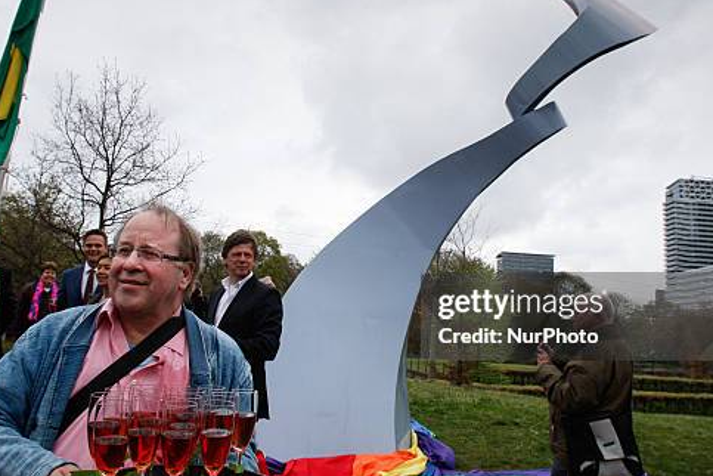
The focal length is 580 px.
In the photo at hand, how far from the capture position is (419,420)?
993 cm

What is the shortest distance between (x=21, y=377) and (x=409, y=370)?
1857 centimetres

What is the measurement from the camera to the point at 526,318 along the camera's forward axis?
618 centimetres

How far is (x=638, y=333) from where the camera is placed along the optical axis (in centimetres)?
951

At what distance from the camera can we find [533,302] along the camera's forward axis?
6181 millimetres

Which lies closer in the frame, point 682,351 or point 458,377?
point 682,351

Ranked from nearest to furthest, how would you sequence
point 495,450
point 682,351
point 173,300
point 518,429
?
point 173,300
point 495,450
point 518,429
point 682,351

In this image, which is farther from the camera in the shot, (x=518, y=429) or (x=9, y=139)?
(x=518, y=429)

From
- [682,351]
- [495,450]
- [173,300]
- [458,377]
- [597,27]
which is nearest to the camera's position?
[173,300]

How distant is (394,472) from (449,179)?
3.07 m

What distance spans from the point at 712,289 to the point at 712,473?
247 centimetres

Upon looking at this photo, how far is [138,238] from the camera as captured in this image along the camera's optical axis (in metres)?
1.72

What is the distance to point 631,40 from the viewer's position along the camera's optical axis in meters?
6.30

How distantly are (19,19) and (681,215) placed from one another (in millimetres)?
11276

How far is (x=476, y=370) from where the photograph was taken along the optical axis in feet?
54.4

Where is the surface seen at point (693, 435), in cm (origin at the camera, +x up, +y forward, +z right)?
(-327, 1004, 560)

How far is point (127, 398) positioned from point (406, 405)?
5710 mm

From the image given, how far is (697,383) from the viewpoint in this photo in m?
15.7

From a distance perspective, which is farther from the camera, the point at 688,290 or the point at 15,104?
the point at 688,290

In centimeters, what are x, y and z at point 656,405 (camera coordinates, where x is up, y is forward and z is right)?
(-414, 1489, 742)

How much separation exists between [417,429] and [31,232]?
14.5 meters

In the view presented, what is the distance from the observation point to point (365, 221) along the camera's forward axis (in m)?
6.60

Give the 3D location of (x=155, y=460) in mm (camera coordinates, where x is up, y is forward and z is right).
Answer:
(-518, 1372, -469)
